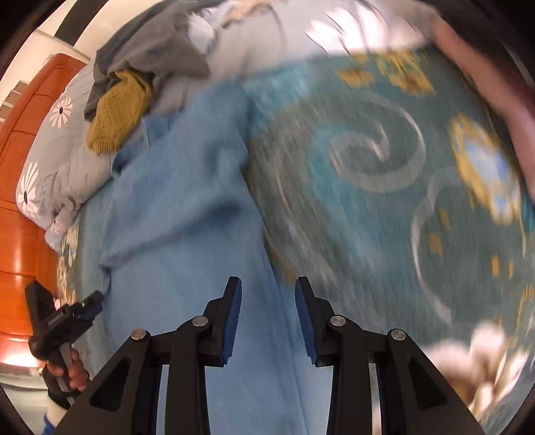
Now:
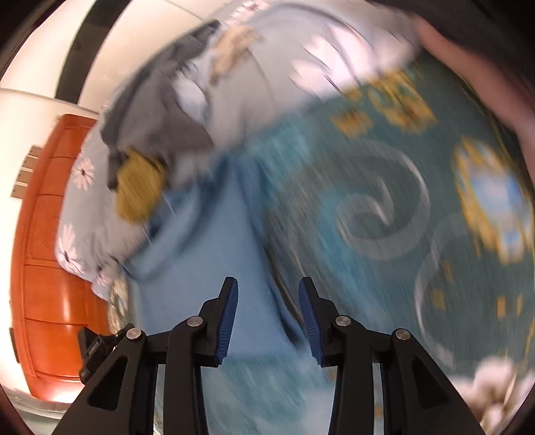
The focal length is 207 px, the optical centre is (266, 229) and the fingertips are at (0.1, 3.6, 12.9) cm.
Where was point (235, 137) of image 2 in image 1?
[233, 72]
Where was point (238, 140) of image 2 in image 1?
[236, 76]
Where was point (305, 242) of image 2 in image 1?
[291, 168]
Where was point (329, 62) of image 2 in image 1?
[346, 28]
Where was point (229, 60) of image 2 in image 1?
[248, 10]
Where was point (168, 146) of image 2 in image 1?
[165, 64]
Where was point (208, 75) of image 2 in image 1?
[222, 19]
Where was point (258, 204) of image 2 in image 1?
[243, 132]
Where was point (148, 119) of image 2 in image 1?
[153, 38]
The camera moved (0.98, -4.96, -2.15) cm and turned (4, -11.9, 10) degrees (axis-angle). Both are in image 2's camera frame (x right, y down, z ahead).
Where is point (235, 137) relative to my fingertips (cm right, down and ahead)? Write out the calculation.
Same point in image 1: (233, 72)
Lens distortion: too large to triangulate
Depth ~ 20.9 cm
Right of the camera ~ -3.4 cm
Down from the camera ~ -10.0 cm
From the fingertips = (right, down, depth) - fingertips = (-3.4, -10.0, 20.9) - (0.1, 3.6, 12.9) = (-3.5, -13.6, 8.0) cm
If I closed now, would that point be between the fingertips? no
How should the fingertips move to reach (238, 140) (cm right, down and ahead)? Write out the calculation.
Same point in image 1: (236, 76)
Lens distortion: too large to triangulate
Depth ~ 21.2 cm
Right of the camera ~ -3.1 cm
Down from the camera ~ -9.8 cm
From the fingertips = (right, down, depth) - fingertips = (-3.1, -9.8, 21.2) - (0.1, 3.6, 12.9) = (-3.2, -13.4, 8.3) cm
If I closed now, would that point be between the fingertips? no
